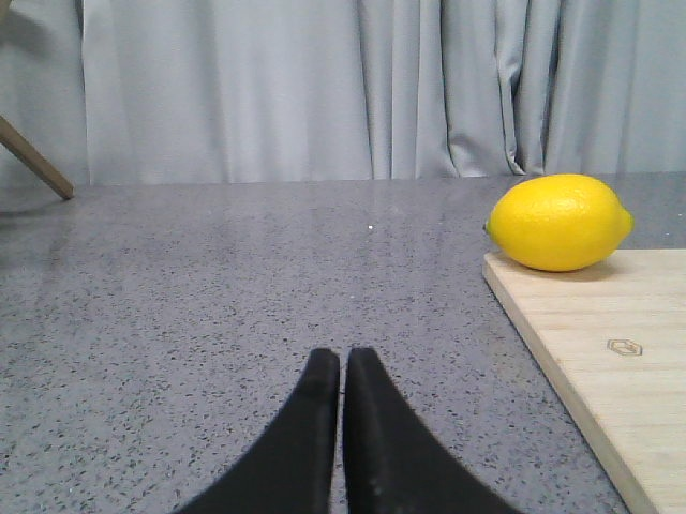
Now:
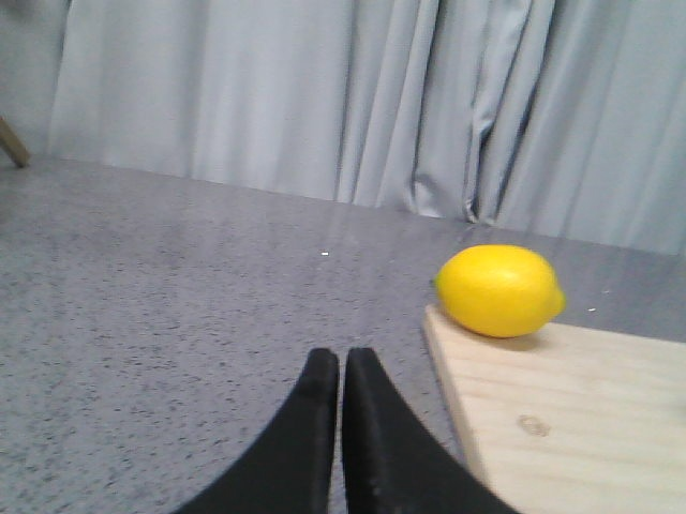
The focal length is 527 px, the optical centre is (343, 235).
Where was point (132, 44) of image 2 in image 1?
[148, 62]
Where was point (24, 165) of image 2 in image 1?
[69, 197]
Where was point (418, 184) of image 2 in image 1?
[455, 146]
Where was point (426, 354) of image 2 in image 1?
[493, 302]
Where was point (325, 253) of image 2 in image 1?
[371, 226]
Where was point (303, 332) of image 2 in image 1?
[361, 300]
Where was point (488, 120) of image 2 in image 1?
[515, 65]
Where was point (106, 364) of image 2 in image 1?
[172, 356]
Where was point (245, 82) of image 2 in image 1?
[263, 78]
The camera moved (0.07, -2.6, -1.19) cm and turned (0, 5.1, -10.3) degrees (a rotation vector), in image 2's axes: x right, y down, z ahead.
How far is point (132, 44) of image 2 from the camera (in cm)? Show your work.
Match in image 1: (148, 62)
Lens distortion: small
Corrected for the turn = (148, 62) rotated by (0, -5.1, 10.3) degrees = (129, 18)
Shift in y = 18 - 44 = -26 px
Pixels from centre = 18 - 235 = -217 px
Depth = (focal length * move down - pixels from centre * move ahead) / shift = (527 * (-2.6) - (-217) * (-1.19)) / (-26) = (-1370.2 - 258.23) / (-26) = -1628.43 / (-26) = 62.6 cm
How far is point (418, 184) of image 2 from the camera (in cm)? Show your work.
Match in image 1: (455, 146)
Lens distortion: small
Corrected for the turn = (455, 146) rotated by (0, -5.1, 10.3) degrees = (421, 164)
Shift in y = 164 - 184 = -20 px
Pixels from centre = 164 - 235 = -71 px
Depth = (focal length * move down - pixels from centre * move ahead) / shift = (527 * (-2.6) - (-71) * (-1.19)) / (-20) = (-1370.2 - 84.49) / (-20) = -1454.69 / (-20) = 72.7 cm
